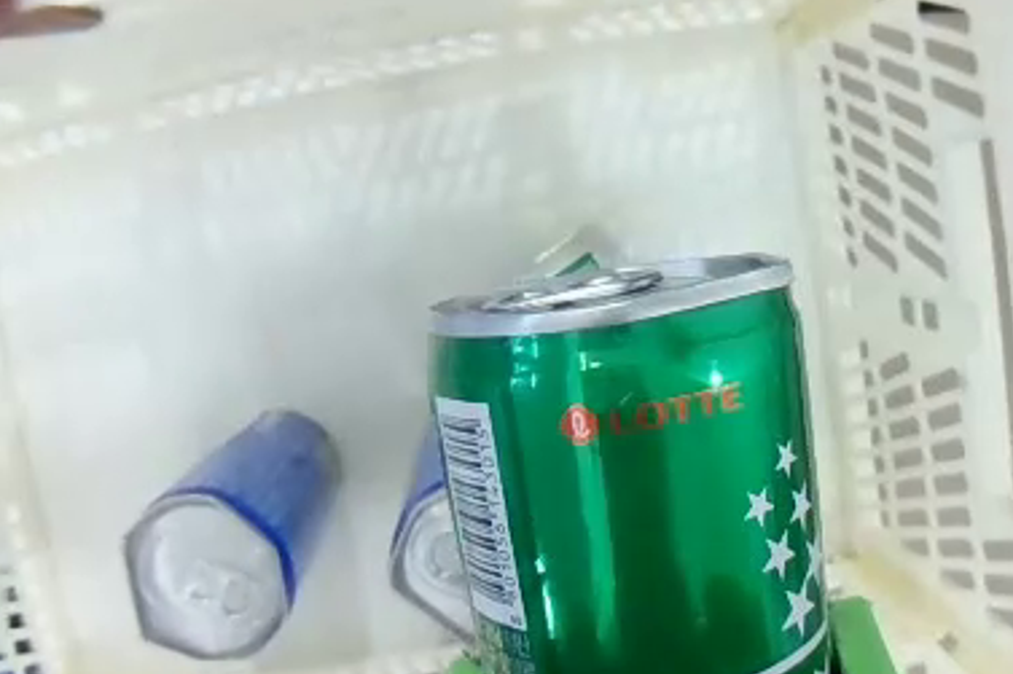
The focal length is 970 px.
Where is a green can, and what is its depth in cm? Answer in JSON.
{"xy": [648, 605], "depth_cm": 10.6}
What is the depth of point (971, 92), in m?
0.25
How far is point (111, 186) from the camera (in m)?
0.36
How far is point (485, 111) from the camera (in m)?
0.38
